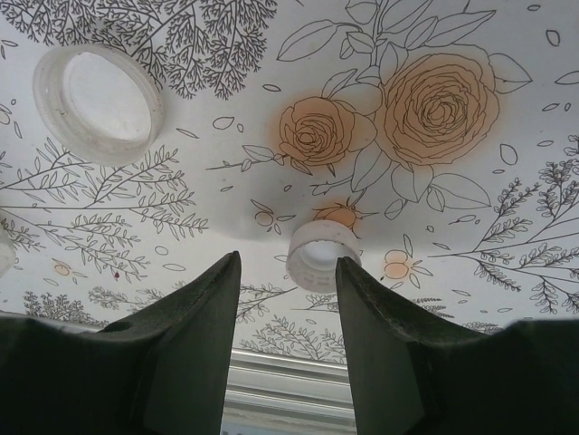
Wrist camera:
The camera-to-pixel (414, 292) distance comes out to 167 millimetres.
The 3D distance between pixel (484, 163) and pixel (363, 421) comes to 95 millimetres.
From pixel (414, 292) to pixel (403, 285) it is 7 millimetres.
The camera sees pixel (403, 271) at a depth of 160 millimetres.
